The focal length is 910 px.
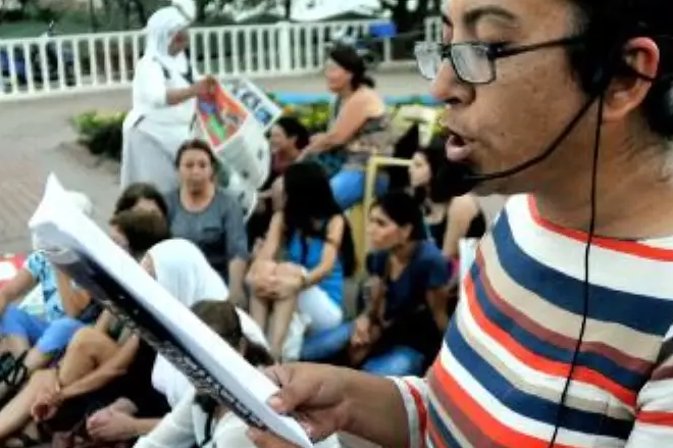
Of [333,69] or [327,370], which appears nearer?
[327,370]

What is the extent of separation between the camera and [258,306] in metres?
5.03

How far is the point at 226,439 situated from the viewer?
10.1ft

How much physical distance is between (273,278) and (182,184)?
1.06 meters

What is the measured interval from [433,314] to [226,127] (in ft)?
7.97

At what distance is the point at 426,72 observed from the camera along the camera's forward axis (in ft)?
4.52

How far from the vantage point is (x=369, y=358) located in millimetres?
4650

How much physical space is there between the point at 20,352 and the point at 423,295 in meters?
2.34

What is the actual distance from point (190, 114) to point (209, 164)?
47.9 inches

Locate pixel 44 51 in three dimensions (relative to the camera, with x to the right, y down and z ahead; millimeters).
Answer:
(-4874, -2868, 15241)

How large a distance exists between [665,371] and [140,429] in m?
3.16

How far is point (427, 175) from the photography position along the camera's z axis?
17.3 feet

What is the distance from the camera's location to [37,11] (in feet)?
48.4

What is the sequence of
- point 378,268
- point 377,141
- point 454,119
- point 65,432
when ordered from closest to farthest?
point 454,119, point 65,432, point 378,268, point 377,141

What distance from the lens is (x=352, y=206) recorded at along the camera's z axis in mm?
6011

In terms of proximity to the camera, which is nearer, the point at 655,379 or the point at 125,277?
the point at 655,379

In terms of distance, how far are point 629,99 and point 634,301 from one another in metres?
0.25

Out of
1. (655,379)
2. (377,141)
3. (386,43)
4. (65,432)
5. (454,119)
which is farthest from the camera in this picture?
(386,43)

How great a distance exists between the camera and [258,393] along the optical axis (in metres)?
1.30

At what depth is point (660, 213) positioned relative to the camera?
1143 mm

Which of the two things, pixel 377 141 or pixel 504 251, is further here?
pixel 377 141

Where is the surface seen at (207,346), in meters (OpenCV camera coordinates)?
(-0.19, 0.18, 1.31)

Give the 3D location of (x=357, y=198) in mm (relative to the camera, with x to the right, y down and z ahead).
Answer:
(136, -165, 5995)
